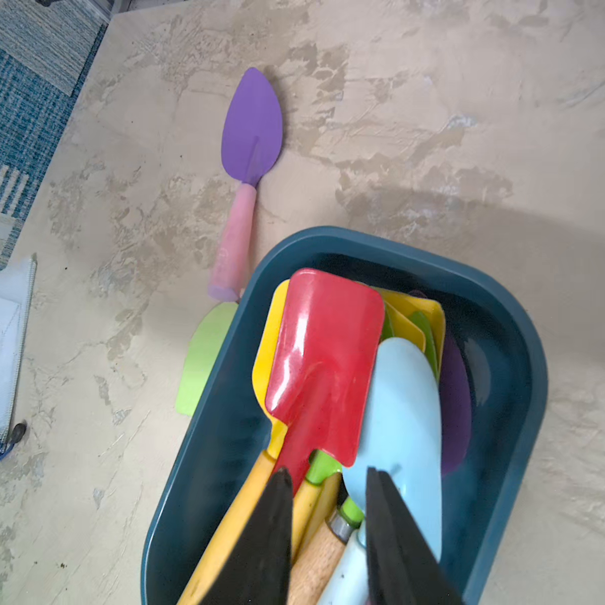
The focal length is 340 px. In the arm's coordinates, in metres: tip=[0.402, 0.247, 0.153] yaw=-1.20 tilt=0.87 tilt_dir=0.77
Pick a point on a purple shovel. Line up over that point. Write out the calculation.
Purple shovel: pixel (251, 120)
Going straight down, the gripper lands at: (392, 464)
Gap right in the image ≈ -0.133 m
Gap up in the image ≈ 0.273 m
Image right, in the arm's axes = (cos(yaw), sin(yaw)) = (cos(-1.20), sin(-1.20)) = (0.362, -0.932)
Image up, in the arm's axes = (-sin(yaw), cos(yaw)) = (0.932, 0.362)
Move = gap right · image right + gap up · image up = -0.133 · (0.362, -0.932) + 0.273 · (0.932, 0.362) = (0.206, 0.223) m
Goal = tip + move = (0.402, 0.247) + (0.206, 0.223) = (0.608, 0.470) m
Length of the move = √(0.206² + 0.223²) = 0.304 m
Lined up already (within 0.02 m)? 0.304 ≥ 0.02, so no
